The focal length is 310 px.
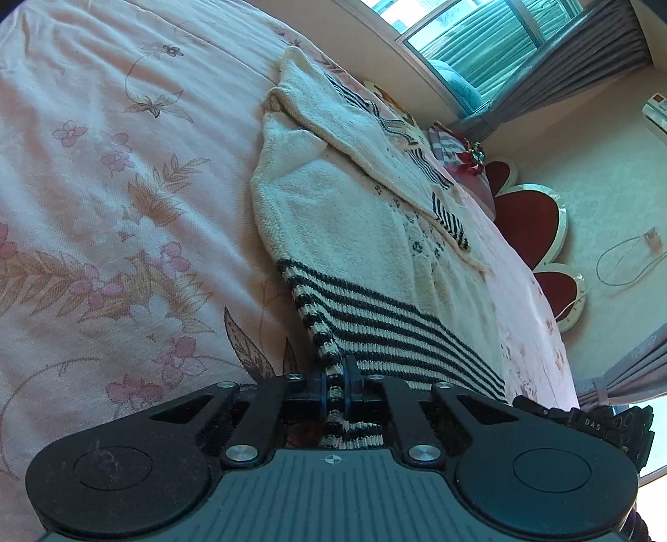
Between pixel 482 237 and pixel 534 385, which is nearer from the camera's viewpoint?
pixel 534 385

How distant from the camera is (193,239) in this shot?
0.141m

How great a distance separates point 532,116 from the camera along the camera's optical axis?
5.564 ft

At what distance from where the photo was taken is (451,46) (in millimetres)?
2315

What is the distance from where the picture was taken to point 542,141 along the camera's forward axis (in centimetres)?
177.1

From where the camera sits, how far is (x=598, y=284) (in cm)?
120.0

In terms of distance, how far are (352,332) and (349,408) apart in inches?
3.07

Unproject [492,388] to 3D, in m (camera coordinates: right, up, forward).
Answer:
(0.175, -0.110, 0.300)

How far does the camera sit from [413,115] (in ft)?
5.990

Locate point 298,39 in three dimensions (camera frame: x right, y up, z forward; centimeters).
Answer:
(-6.2, 43.7, 41.7)

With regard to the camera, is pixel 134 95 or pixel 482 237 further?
pixel 482 237

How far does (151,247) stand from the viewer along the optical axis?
0.122 metres

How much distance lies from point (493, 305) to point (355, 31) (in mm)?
1836

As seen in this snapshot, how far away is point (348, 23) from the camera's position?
1344 millimetres

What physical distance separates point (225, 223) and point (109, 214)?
0.210ft

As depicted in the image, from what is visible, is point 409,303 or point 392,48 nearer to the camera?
point 409,303

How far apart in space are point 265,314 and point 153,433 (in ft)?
0.306

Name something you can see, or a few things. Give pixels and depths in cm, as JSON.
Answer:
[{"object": "pink floral bedspread", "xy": [104, 200], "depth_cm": 11.1}, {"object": "small cream knit sweater", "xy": [346, 216], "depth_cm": 24.1}, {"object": "pillow", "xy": [458, 154], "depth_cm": 153.1}, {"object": "red petal-shaped headboard", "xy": [538, 216], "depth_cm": 156.8}]
